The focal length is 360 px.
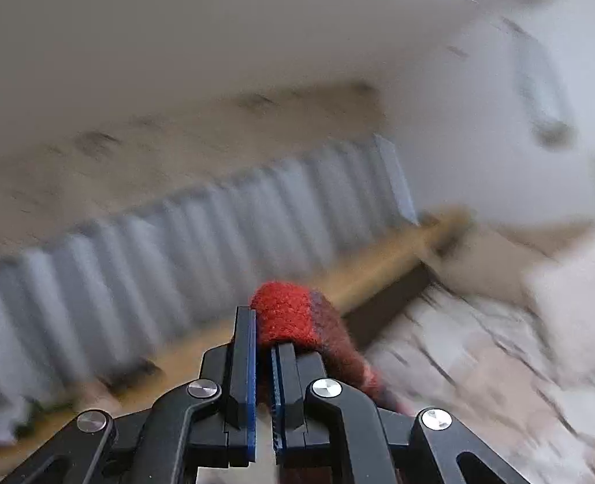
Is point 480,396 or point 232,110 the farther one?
point 232,110

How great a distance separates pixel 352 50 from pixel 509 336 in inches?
39.49

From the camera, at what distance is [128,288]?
3.015 ft

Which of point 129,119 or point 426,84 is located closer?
point 129,119

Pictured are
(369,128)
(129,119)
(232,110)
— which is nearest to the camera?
(129,119)

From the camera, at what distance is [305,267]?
4.172 ft

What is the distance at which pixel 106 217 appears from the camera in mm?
885

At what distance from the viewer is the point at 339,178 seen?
1.394 meters

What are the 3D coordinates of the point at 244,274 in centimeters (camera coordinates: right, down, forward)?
(-17.0, 10.5, 113.5)

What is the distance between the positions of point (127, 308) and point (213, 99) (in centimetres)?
70.2

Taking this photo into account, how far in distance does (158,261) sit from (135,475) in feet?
3.271

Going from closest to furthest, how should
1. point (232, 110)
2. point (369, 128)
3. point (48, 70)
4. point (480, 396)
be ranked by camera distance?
point (48, 70)
point (480, 396)
point (232, 110)
point (369, 128)

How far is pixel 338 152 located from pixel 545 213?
2.810ft

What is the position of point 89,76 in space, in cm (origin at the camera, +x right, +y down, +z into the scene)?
(-44.0, -35.6, 61.0)

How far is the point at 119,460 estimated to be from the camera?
6.0 cm

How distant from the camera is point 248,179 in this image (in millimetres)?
1161

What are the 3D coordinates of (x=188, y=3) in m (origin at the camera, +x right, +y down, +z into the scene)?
(-0.193, -0.441, 0.530)

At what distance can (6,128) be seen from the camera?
0.604 metres

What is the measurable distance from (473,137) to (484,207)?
27.3cm

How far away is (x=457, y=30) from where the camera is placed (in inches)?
41.49

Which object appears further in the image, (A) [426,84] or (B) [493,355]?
(A) [426,84]

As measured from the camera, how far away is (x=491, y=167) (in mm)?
1192

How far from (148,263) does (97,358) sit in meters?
0.320
